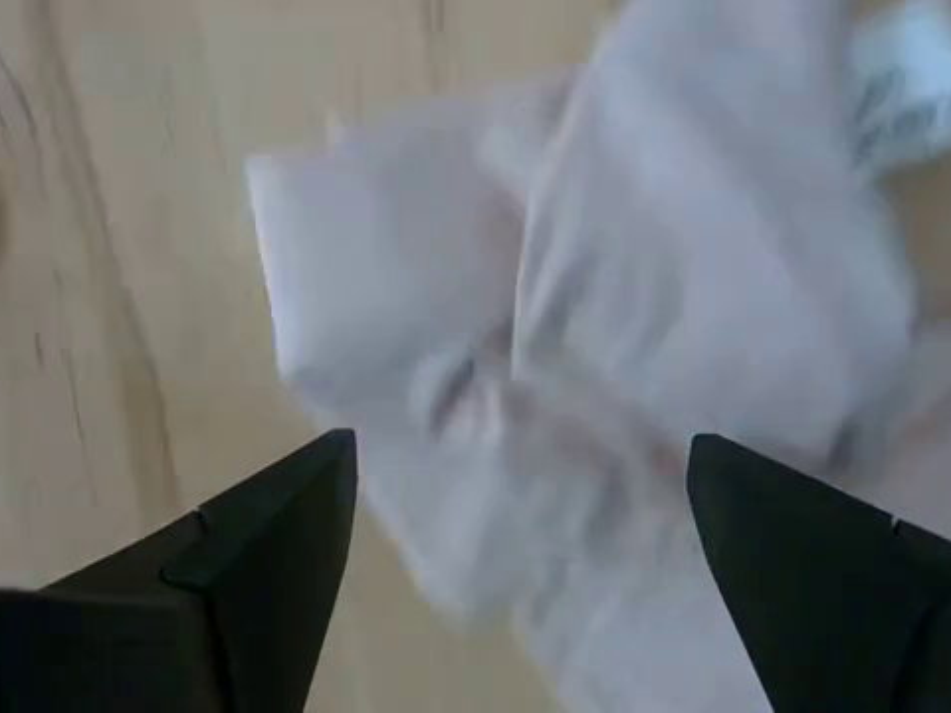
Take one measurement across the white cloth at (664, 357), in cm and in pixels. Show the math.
True size: about 12.2 cm
Endpoints: (370, 503), (898, 243)
Size in pixels = sqrt((898 - 370)^2 + (503 - 243)^2) = 589 px
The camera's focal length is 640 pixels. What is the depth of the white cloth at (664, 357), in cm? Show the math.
Distance from the camera = focal length * true size / size in pixels = 640 * 12.2 / 589 = 13.3 cm
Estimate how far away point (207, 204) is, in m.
0.149
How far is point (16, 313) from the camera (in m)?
0.145
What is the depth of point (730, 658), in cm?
16.5
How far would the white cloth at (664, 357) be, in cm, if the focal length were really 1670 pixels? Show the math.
Distance from the camera = focal length * true size / size in pixels = 1670 * 12.2 / 589 = 34.6 cm
